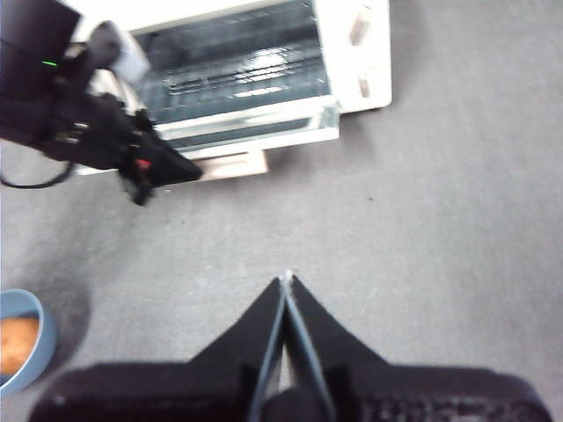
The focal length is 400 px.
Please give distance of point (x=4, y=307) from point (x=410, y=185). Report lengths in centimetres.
51
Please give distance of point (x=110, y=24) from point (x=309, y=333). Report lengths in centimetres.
33
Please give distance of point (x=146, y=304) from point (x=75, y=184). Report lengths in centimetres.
25
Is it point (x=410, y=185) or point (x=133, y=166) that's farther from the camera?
point (x=410, y=185)
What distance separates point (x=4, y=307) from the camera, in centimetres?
47
